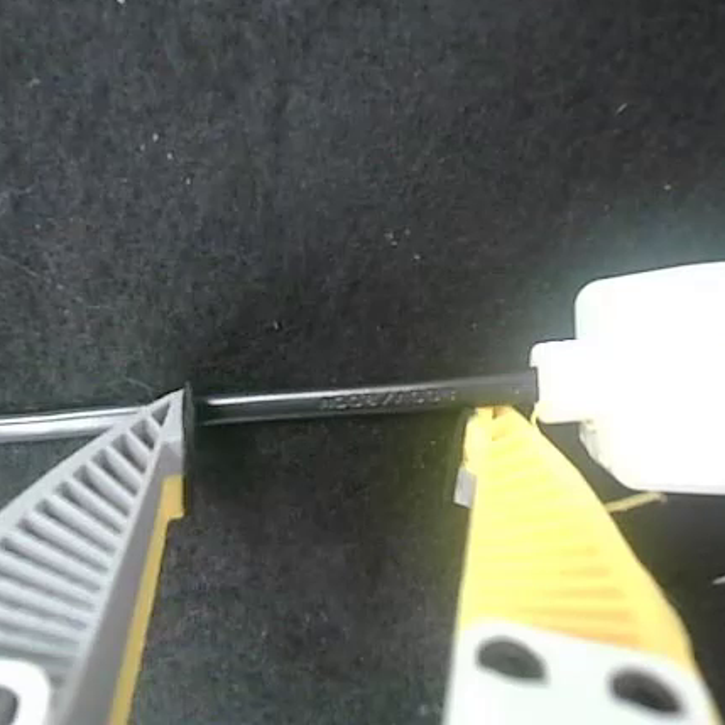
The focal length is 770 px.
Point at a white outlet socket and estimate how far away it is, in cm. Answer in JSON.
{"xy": [695, 372], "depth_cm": 9.6}
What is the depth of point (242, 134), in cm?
11.6
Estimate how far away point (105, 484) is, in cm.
10.1
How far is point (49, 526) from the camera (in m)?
0.092
